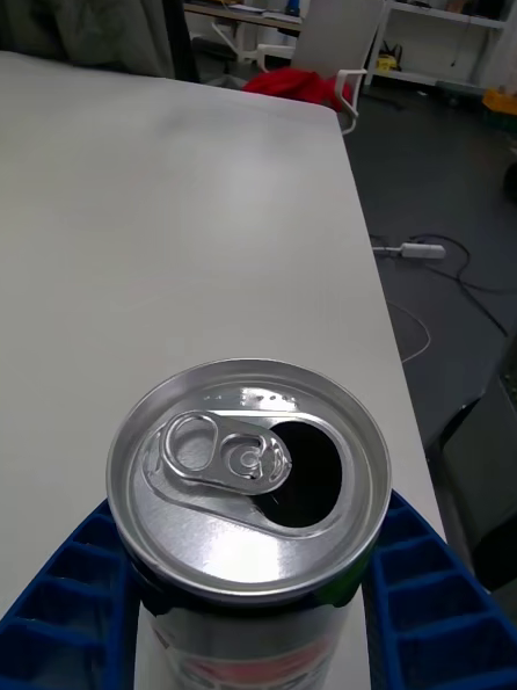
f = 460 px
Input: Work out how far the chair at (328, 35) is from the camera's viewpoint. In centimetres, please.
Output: approximately 227 cm
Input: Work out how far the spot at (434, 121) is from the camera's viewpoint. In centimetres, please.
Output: approximately 428 cm
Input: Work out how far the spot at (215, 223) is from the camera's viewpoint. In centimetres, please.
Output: approximately 39 cm
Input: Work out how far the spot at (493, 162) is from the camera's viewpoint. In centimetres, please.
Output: approximately 350 cm
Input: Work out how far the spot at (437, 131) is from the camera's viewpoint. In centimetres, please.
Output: approximately 400 cm
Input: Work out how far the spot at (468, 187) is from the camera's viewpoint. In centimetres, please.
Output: approximately 302 cm
